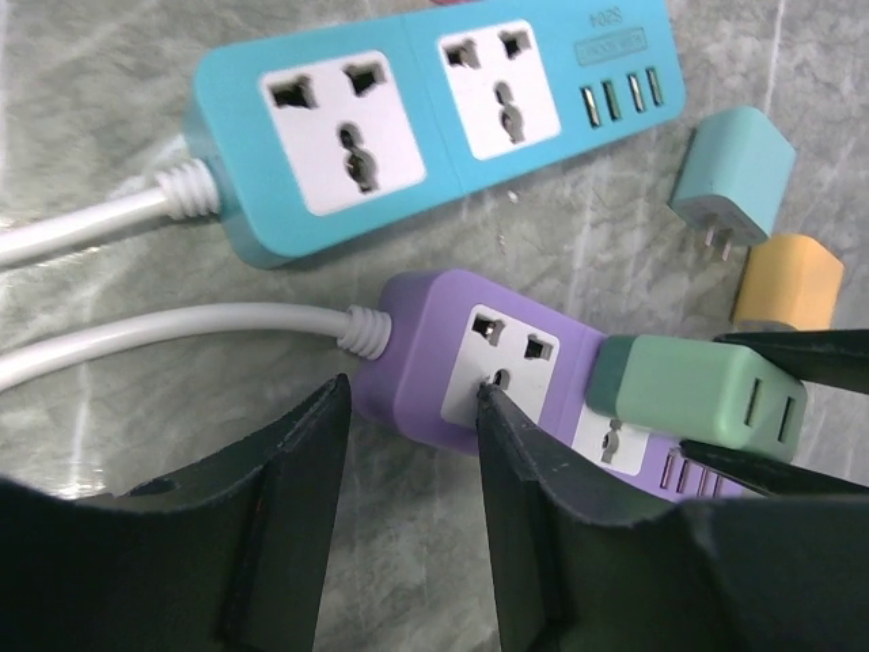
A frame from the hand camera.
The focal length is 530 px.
Could a parallel gripper set to 0.49 inches close around the teal adapter at (710, 393)? Return a boolean.
false
Which has more distance from the camera: the purple power strip at (399, 387) or the orange block?
the orange block
